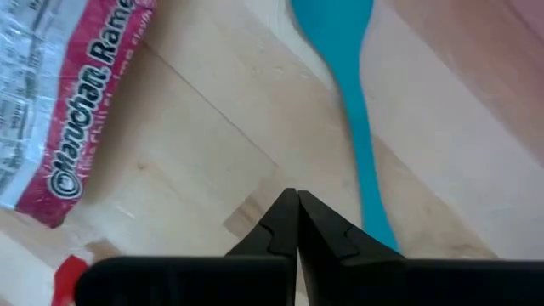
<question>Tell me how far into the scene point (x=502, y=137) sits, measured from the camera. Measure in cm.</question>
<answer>approx. 13.2 centimetres</answer>
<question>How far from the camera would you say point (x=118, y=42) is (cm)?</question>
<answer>approx. 10.9 centimetres</answer>
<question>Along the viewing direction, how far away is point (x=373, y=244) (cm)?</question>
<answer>approx. 6.4 centimetres</answer>
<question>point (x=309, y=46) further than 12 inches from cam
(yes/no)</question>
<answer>no</answer>
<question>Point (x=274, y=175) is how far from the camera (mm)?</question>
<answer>approx. 141 millimetres</answer>
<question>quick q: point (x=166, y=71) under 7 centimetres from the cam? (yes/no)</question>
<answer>no</answer>
